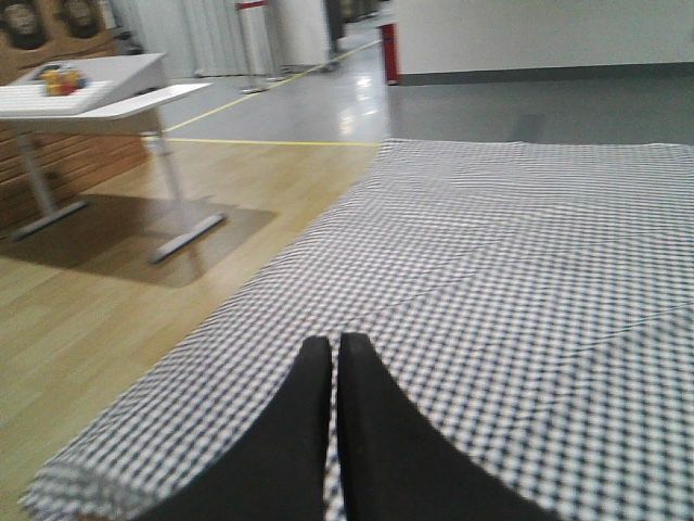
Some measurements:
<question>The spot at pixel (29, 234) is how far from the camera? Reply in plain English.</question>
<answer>From the viewpoint of this photo, the spot at pixel (29, 234) is 10.0 feet away.</answer>
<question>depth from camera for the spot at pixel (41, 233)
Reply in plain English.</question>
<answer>In this image, the depth of the spot at pixel (41, 233) is roughly 9.9 feet.</answer>
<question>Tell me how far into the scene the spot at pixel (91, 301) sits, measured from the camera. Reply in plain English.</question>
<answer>From where the picture was taken, the spot at pixel (91, 301) is about 7.4 feet away.</answer>
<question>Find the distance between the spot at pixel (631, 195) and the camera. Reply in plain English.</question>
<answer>Seen from the camera, the spot at pixel (631, 195) lies at a depth of 3.6 feet.</answer>
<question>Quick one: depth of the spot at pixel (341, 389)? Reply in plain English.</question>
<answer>The z-distance from the camera to the spot at pixel (341, 389) is 0.3 feet.</answer>
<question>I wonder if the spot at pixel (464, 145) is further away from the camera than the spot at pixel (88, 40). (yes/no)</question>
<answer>No.</answer>
